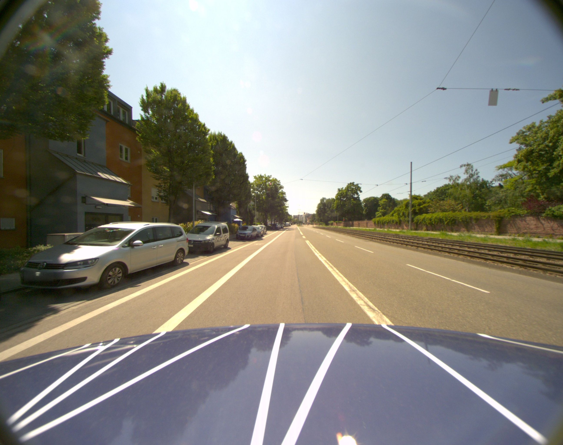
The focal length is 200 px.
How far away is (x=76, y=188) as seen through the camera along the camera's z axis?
9.54 meters

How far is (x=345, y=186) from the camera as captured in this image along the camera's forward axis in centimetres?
7374

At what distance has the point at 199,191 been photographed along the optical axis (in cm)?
2649

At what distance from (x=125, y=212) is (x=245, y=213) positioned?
3558cm

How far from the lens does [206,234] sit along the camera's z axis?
1317 cm

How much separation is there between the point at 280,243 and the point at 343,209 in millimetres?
60276

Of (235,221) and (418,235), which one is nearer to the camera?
(418,235)

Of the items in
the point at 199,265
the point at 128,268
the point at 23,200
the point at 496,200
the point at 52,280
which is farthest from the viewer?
the point at 496,200

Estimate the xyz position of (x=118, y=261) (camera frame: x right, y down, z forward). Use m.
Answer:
(-4.41, 1.00, 5.31)

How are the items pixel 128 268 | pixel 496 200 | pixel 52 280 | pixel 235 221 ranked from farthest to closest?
pixel 496 200 > pixel 235 221 > pixel 128 268 > pixel 52 280

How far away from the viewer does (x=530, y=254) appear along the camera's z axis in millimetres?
9377

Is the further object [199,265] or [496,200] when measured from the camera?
[496,200]

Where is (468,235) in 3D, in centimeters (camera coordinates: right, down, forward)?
(1604, 95, 1707)

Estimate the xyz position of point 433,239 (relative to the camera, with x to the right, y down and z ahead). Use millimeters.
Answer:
(13749, 1334, 18017)

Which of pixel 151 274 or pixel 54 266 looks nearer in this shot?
pixel 54 266

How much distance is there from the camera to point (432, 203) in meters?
31.2

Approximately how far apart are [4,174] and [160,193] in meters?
7.58

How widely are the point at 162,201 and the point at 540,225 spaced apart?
3407cm

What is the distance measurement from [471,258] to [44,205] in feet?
65.9

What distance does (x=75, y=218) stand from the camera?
31.2ft

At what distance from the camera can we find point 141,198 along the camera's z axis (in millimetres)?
16701

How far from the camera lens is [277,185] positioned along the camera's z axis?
184 feet

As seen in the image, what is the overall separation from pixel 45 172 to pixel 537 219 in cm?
3446
